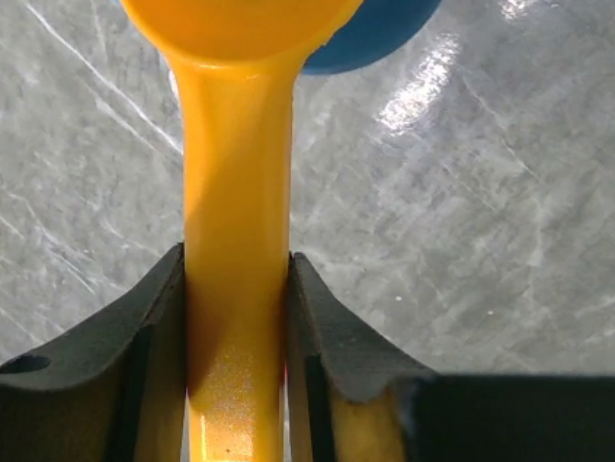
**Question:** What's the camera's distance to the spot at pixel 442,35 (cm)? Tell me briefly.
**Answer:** In this image, the depth of the spot at pixel 442,35 is roughly 19.9 cm.

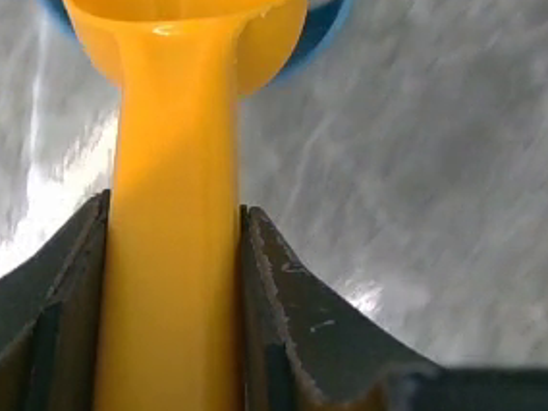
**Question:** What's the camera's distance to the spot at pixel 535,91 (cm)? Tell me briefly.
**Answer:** In this image, the depth of the spot at pixel 535,91 is roughly 26.9 cm.

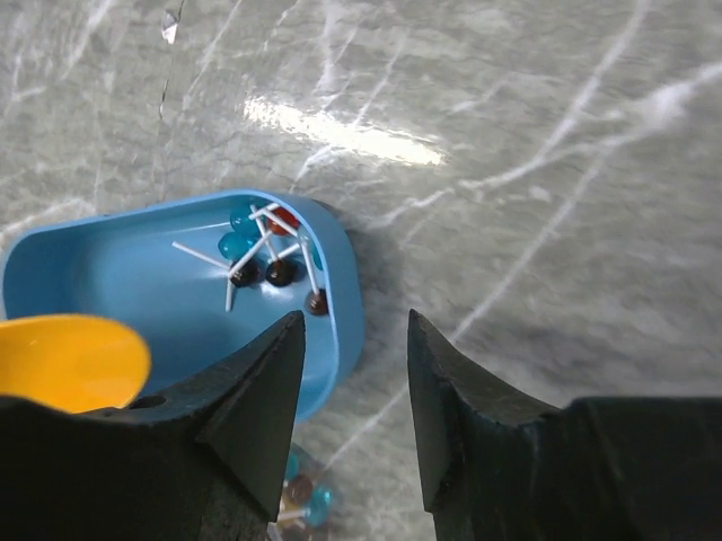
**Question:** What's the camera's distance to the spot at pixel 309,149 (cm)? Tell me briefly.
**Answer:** In this image, the depth of the spot at pixel 309,149 is roughly 21.4 cm.

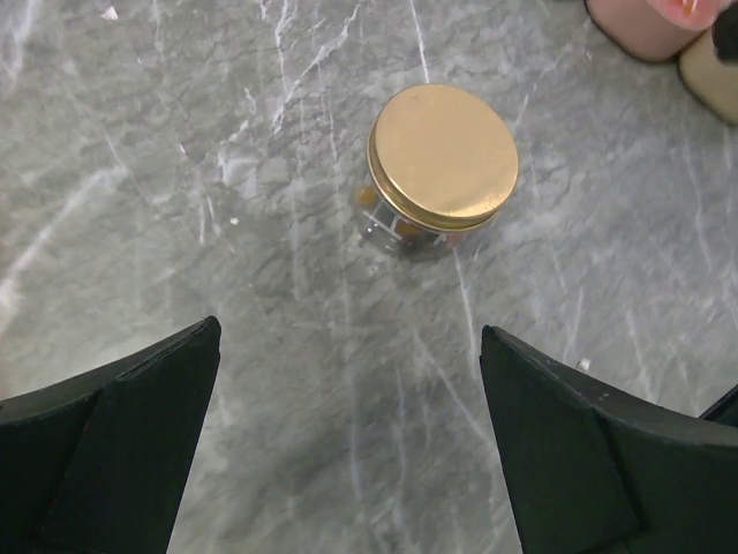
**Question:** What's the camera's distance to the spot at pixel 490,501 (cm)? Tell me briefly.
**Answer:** In this image, the depth of the spot at pixel 490,501 is roughly 26.1 cm.

